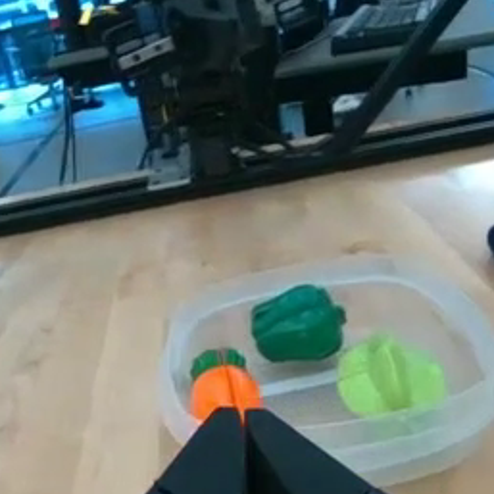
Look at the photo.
depth to the toy carrot	32.9 centimetres
dist the dark green toy pepper at x=300, y=318 to the toy carrot at x=223, y=385	8.0 centimetres
the dark green toy pepper at x=300, y=318 breadth	5.5 centimetres
the dark green toy pepper at x=300, y=318 depth estimate	38.0 centimetres
